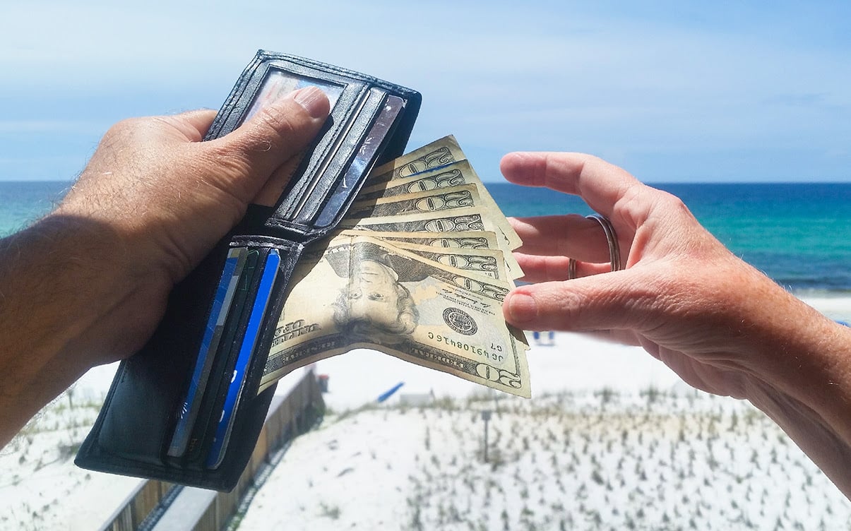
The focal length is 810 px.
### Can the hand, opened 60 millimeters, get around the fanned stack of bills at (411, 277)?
no

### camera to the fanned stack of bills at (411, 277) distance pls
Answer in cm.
34.6

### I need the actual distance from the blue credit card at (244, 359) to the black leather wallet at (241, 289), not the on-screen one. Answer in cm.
3.0

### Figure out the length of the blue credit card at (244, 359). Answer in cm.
8.8

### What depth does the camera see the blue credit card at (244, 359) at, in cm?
31.4

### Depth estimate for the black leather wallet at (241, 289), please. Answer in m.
0.327

